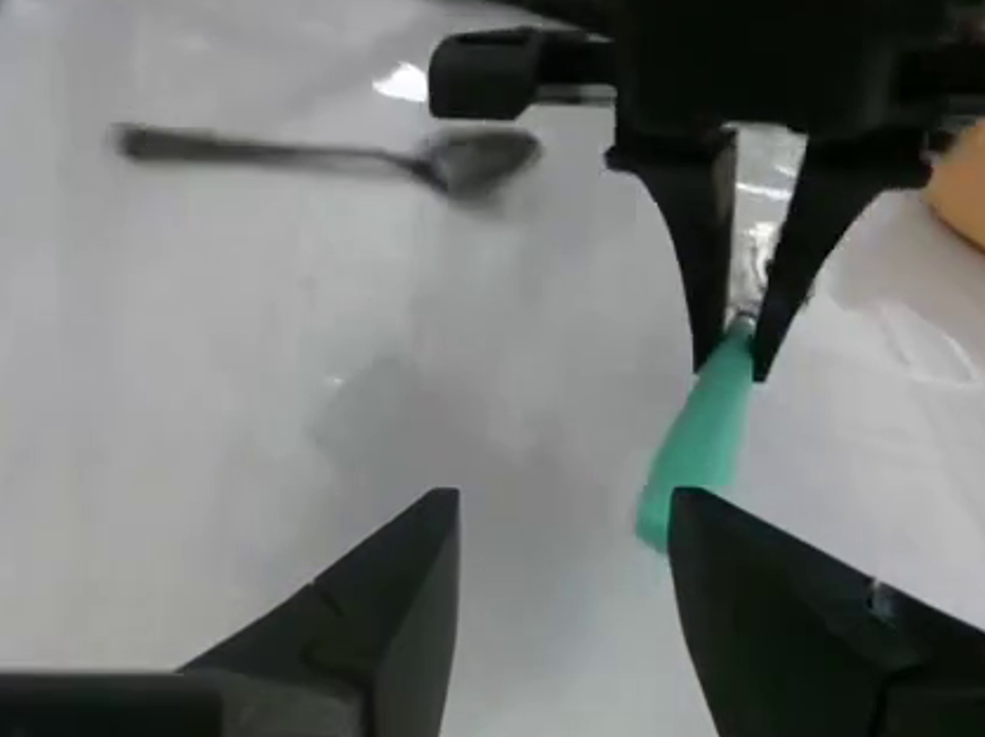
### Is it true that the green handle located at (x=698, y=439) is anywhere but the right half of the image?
no

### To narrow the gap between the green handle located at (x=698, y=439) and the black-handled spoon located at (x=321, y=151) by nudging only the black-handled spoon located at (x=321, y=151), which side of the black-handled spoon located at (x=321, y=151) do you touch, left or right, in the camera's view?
left

